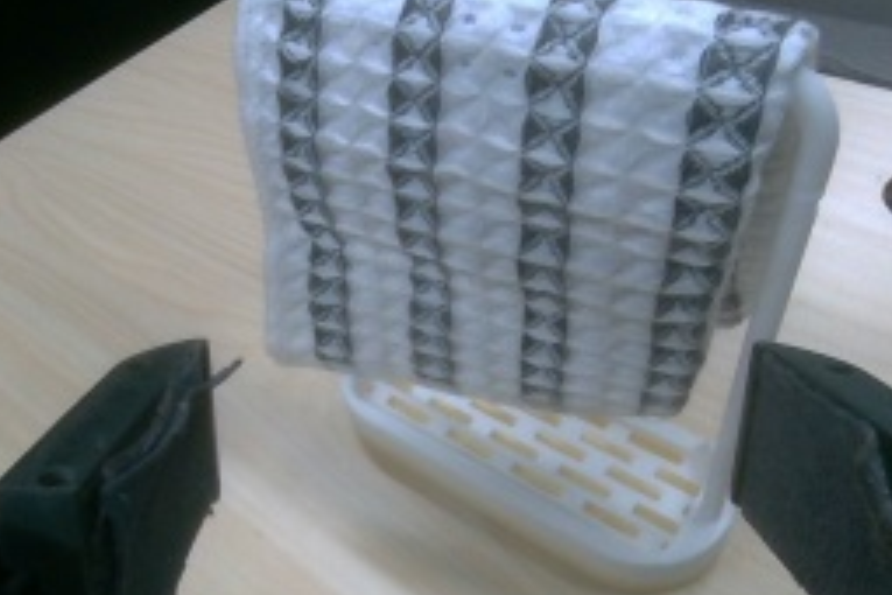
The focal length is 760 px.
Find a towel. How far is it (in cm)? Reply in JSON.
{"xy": [515, 131], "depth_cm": 17.2}
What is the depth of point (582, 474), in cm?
29.4
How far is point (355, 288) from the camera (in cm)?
23.7
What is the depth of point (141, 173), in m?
0.49
